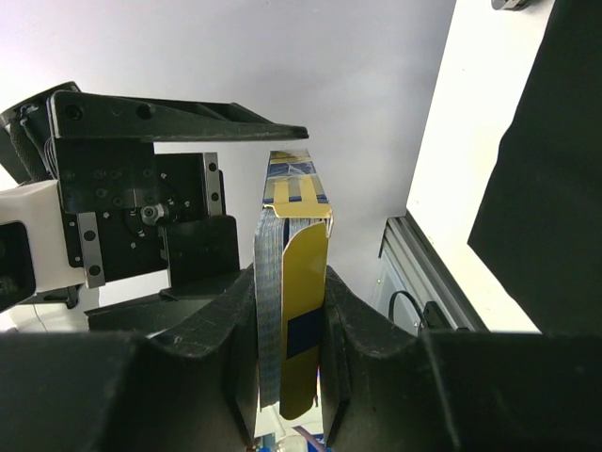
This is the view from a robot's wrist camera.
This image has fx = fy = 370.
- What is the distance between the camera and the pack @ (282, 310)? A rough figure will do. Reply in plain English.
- In camera coordinates, the pack @ (282, 310) has a depth of 4 inches.
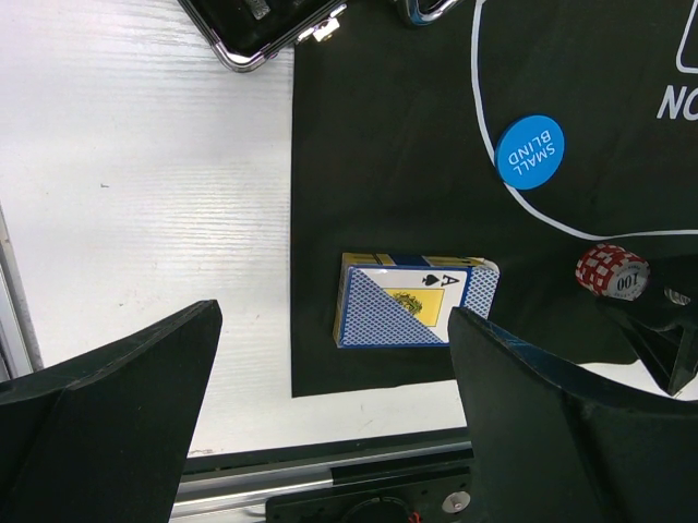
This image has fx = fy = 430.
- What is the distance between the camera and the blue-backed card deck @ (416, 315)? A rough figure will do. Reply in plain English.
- In camera coordinates, the blue-backed card deck @ (416, 315) has a depth of 12 inches.
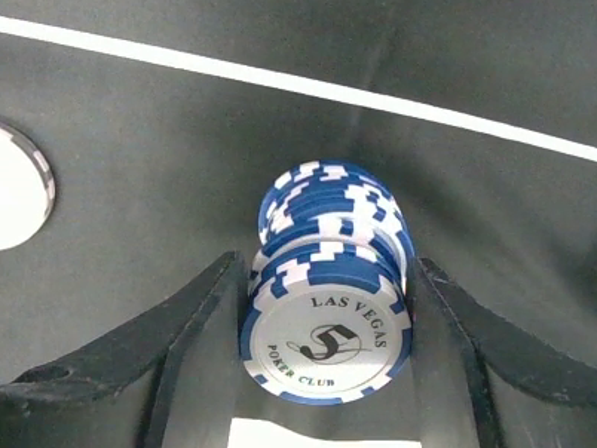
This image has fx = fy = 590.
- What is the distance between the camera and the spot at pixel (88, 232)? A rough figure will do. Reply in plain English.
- In camera coordinates, the spot at pixel (88, 232) has a depth of 7 inches.
